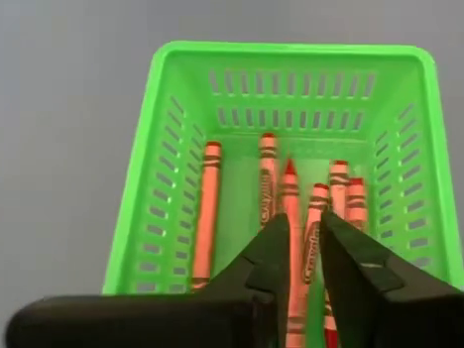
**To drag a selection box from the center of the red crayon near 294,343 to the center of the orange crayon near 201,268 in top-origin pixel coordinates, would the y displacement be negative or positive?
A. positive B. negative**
B

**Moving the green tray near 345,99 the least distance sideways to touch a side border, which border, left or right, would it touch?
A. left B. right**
B

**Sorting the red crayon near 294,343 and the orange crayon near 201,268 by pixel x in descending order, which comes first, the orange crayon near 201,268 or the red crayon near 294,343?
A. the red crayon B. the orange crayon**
A

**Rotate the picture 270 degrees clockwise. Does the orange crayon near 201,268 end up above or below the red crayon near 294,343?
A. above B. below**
B

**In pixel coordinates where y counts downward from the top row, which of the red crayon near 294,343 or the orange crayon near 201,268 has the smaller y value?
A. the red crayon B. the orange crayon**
B

